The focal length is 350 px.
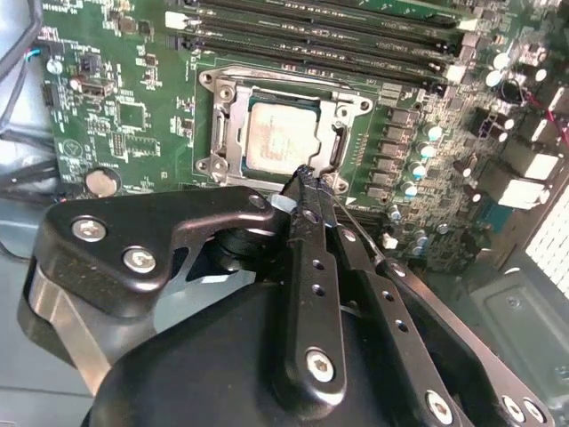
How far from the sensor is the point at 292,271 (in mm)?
85

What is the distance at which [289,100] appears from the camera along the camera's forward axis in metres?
0.21

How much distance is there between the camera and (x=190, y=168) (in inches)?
9.22

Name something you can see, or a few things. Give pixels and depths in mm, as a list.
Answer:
- cover (222, 128): 212 mm

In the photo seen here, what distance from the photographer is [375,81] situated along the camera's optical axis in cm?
20.4

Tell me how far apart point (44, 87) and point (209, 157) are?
10.2 centimetres

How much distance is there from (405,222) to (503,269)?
0.07 meters

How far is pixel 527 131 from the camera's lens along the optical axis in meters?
0.21

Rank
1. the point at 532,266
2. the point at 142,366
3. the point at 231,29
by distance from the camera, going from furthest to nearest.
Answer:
the point at 532,266
the point at 231,29
the point at 142,366

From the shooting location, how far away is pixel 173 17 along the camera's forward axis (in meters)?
0.17

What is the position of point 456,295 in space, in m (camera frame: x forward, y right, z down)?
(0.241, 0.119, 0.058)

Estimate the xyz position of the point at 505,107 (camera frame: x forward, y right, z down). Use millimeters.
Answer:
(210, 134, -63)

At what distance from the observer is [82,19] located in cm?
18.8

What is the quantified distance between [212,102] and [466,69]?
5.82 inches

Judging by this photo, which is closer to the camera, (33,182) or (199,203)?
(199,203)

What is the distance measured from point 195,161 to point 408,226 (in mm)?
157

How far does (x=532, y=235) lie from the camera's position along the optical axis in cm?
21.6

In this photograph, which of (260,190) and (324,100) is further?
(260,190)
